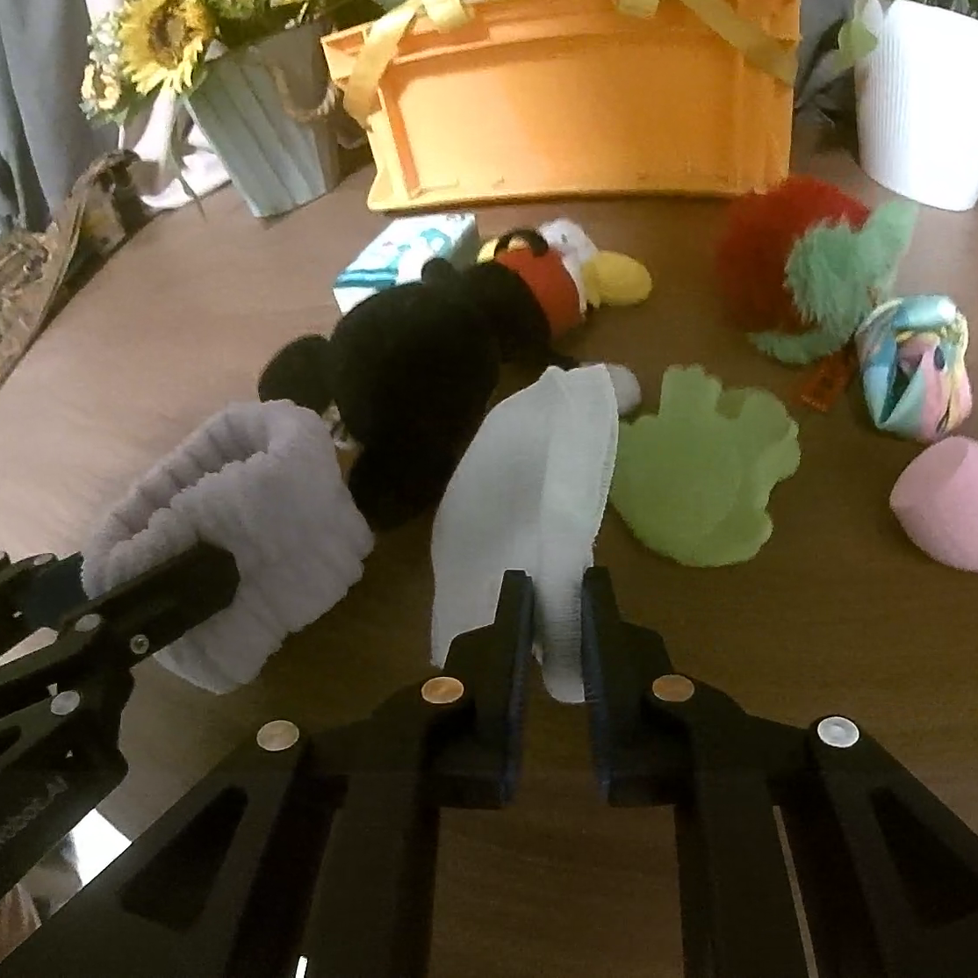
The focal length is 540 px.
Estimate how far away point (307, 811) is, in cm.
4.9
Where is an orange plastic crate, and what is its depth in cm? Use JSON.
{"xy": [557, 92], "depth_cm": 27.0}
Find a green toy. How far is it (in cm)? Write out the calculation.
Position in the image: (699, 468)
Endpoints: (666, 555), (730, 390)
Size in pixels = sqrt((730 - 666)**2 + (555 - 390)**2) = 177 px
Actual size ~ 5.0 cm
Distance = focal length * actual size / size in pixels = 540 * 5.0 / 177 = 15.3 cm
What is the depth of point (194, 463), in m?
0.124
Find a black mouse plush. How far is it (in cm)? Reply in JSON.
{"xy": [411, 365], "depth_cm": 16.7}
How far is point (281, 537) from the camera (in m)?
0.118
